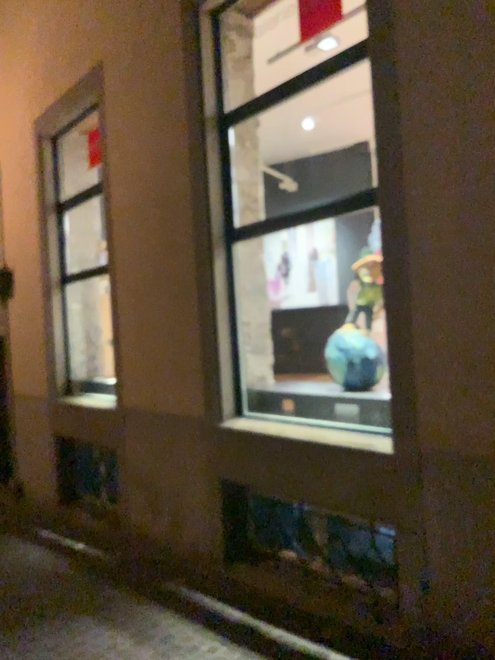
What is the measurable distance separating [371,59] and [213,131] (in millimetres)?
1471

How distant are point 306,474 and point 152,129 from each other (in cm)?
302

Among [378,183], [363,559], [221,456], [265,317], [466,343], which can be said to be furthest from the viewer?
[265,317]

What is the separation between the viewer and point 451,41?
2605mm

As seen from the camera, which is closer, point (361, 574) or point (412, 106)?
point (412, 106)

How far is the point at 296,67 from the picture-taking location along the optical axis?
3809 millimetres

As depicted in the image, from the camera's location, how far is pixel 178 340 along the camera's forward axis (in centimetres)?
440

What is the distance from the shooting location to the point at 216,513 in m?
4.09

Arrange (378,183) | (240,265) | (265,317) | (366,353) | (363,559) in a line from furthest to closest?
(265,317), (240,265), (366,353), (363,559), (378,183)

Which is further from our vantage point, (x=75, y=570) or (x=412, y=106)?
(x=75, y=570)

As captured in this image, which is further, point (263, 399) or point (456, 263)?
point (263, 399)

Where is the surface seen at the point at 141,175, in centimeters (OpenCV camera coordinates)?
(-89, -125, 473)

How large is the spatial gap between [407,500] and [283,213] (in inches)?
78.5

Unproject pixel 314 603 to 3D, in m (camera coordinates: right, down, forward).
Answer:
(0.41, 1.70, 3.40)

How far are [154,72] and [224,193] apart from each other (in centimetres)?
132

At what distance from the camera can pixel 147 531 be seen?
4859mm

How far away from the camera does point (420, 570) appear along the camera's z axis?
281 cm

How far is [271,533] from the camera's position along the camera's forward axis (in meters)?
4.20

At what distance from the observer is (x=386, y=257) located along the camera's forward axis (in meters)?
2.88

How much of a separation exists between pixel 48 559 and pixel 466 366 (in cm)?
391

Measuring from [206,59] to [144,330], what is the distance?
2.20 metres

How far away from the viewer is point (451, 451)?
2.66 meters

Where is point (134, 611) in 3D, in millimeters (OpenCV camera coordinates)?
(-742, 1905, 3693)
